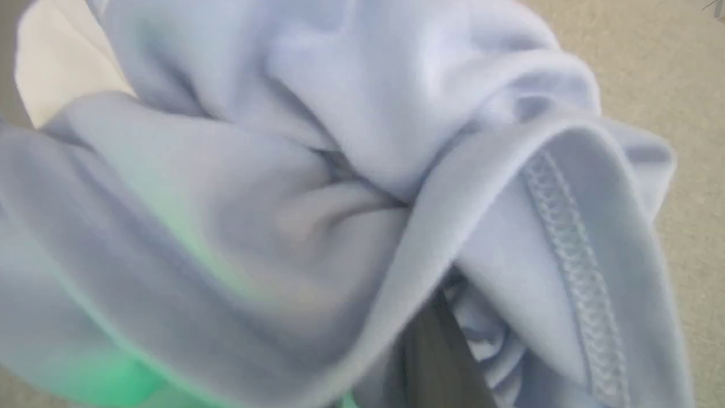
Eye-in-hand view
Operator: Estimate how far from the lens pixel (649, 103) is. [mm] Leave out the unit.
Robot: 158
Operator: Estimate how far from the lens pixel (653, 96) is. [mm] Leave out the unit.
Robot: 160
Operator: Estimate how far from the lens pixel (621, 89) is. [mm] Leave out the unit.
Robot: 160
